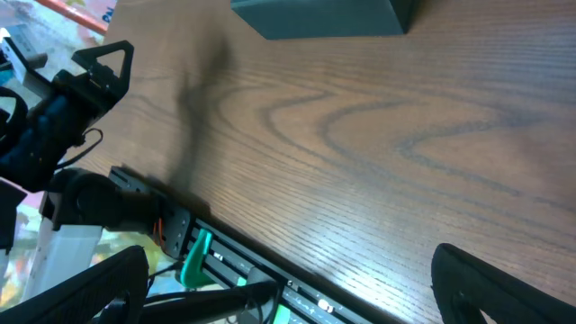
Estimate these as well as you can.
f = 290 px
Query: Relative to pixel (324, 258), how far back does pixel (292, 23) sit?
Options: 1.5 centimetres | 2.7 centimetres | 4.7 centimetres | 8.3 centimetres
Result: 4.7 centimetres
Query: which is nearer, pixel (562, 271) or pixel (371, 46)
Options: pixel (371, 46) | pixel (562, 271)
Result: pixel (562, 271)
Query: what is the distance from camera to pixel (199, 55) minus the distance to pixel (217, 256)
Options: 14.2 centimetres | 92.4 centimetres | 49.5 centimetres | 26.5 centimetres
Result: 14.2 centimetres
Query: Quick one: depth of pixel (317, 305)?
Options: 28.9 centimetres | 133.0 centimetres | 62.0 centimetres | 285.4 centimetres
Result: 28.9 centimetres
